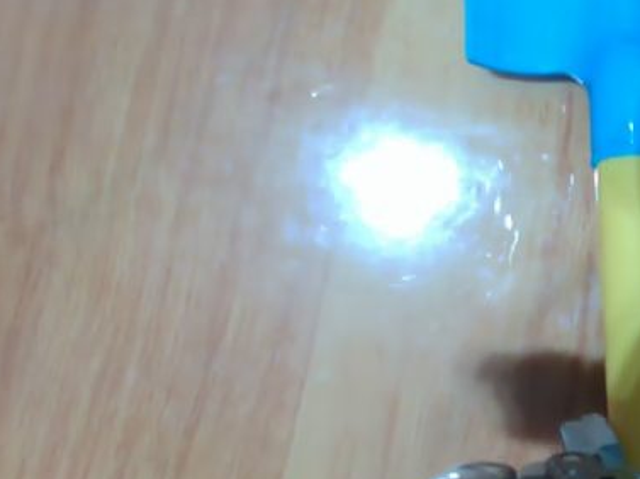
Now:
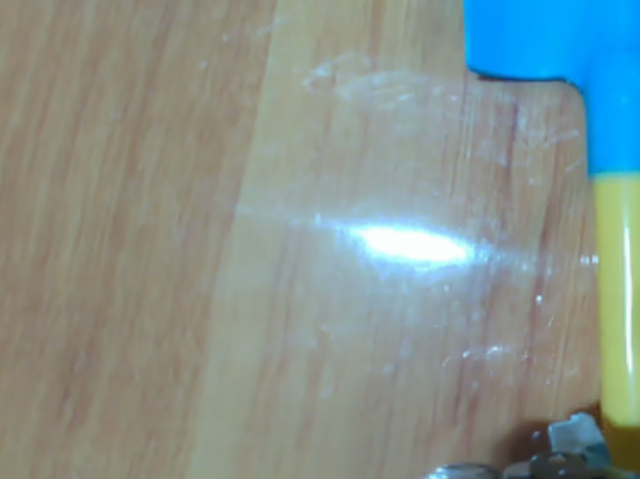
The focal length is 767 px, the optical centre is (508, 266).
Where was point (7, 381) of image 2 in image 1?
out of view
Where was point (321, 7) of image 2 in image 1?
[339, 412]
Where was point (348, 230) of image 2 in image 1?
out of view
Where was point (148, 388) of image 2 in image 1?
out of view
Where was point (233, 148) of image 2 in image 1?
out of view
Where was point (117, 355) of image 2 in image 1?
out of view
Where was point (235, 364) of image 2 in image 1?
out of view
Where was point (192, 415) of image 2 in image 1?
out of view
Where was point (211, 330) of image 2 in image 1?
out of view
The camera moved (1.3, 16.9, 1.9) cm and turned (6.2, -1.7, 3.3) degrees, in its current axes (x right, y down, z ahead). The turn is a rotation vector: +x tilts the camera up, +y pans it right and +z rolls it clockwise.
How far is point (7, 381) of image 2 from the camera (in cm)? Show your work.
In image 1: out of view, so can't triangulate
Depth by eye: about 25.4 cm
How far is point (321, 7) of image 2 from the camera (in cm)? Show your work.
In image 1: (339, 412)
Lens distortion: small
Corrected for the turn = (339, 412) rotated by (-6.2, 1.7, -3.3) degrees = (370, 508)
Parallax in y = 508 - 7 = 501 px
Pixels from centre = 508 - 266 = 242 px
Depth = (focal length * move down - pixels from centre * move ahead) / parallax = (767 * 16.9 - 242 * 1.9) / 501 = (12962.3 - 459.8) / 501 = 12502.5 / 501 = 25.0 cm
